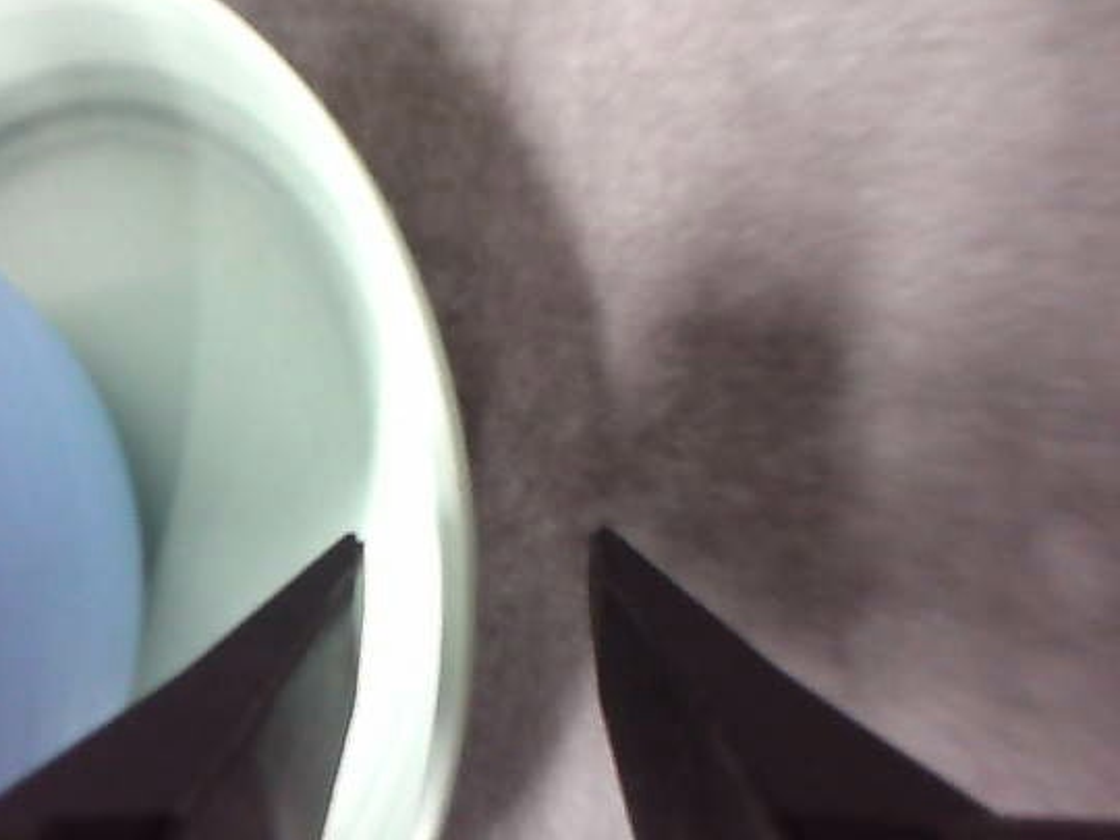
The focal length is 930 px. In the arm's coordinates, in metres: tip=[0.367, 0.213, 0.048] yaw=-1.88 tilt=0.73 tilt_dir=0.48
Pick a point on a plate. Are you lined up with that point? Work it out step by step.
Plate: at (48, 98)
Going straight down, the gripper lands at: (480, 564)
Gap right in the picture ≈ -0.085 m
Gap up in the picture ≈ 0.077 m
Picture right, in the arm's axes = (cos(yaw), sin(yaw)) = (cos(-1.88), sin(-1.88)) = (-0.304, -0.953)
Picture up, in the arm's axes = (-sin(yaw), cos(yaw)) = (0.953, -0.304)
Move = gap right · picture right + gap up · picture up = -0.085 · (-0.304, -0.953) + 0.077 · (0.953, -0.304) = (0.099, 0.058) m
New position = tip + move = (0.367, 0.213) + (0.099, 0.058) = (0.466, 0.271) m
Length of the move = √(0.099² + 0.058²) = 0.115 m
Lined up (within 0.02 m)? 0.115 ≥ 0.02, so no
